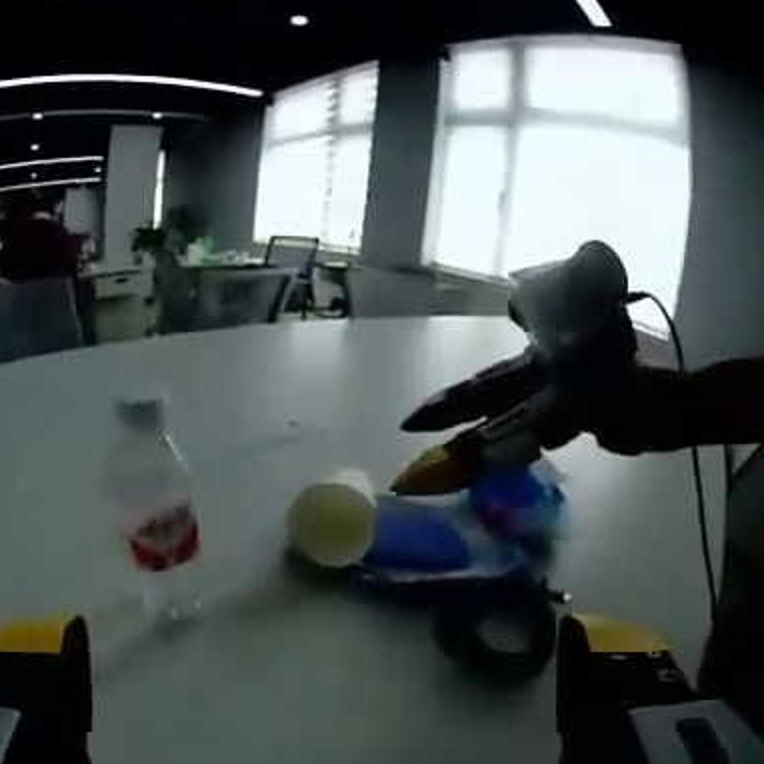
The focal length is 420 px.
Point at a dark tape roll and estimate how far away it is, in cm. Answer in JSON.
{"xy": [501, 631], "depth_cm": 29.1}
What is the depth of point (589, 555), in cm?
36.7
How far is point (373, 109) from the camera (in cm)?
269.0
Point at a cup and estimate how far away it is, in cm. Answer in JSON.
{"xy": [329, 525], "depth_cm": 33.0}
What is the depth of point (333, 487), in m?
0.33
